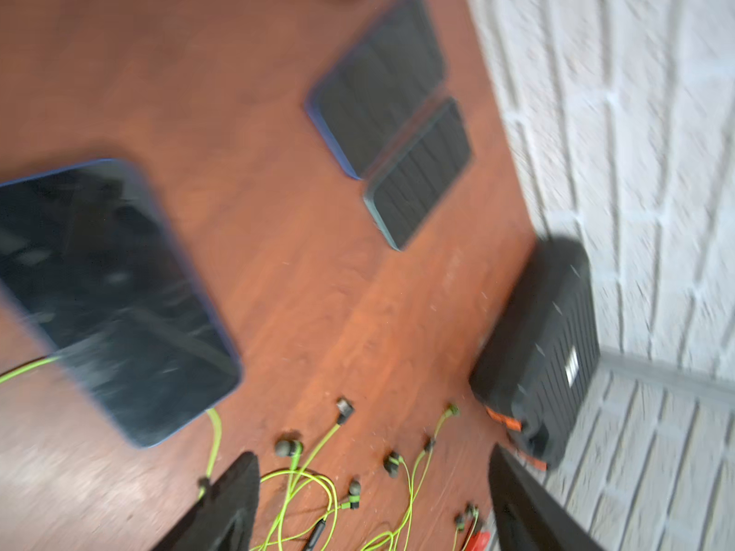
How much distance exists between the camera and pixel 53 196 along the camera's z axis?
153 millimetres

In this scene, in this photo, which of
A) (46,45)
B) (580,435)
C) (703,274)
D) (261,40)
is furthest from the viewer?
(580,435)

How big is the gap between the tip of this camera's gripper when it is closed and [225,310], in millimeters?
158

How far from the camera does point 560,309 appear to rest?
454 mm

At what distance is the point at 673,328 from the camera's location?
1.724 ft

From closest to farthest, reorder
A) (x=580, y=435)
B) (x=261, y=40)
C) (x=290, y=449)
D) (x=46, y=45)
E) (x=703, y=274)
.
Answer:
(x=46, y=45) → (x=261, y=40) → (x=290, y=449) → (x=703, y=274) → (x=580, y=435)

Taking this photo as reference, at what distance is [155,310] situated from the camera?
0.610 feet

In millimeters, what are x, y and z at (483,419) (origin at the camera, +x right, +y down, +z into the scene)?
(200, 232, 517)

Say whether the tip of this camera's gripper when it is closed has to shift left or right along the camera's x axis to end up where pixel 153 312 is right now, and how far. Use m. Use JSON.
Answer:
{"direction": "left", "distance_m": 0.129}

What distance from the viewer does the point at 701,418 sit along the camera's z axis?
1.890ft

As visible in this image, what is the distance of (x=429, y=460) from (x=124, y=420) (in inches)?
14.32

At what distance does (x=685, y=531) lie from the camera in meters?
0.51

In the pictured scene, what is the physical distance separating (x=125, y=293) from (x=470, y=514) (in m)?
0.64

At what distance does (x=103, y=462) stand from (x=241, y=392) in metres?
0.08

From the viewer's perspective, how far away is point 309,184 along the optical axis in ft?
0.79

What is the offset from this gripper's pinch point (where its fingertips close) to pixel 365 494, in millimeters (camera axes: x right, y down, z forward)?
(-4, 179, 250)

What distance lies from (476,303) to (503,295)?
79mm

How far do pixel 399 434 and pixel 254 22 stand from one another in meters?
0.38

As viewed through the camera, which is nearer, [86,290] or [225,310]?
[86,290]

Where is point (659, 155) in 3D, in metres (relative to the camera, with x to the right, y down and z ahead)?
(0.334, -0.128, 0.345)

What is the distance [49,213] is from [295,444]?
216mm

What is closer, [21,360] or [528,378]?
[21,360]

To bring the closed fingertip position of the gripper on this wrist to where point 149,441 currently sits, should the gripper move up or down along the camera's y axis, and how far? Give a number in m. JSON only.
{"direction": "down", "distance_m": 0.044}

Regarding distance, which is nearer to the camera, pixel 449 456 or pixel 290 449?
pixel 290 449

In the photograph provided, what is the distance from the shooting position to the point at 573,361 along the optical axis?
1.771 ft

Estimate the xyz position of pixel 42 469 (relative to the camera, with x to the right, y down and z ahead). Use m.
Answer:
(-0.172, 0.097, 0.166)

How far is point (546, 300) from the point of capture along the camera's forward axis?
0.46m
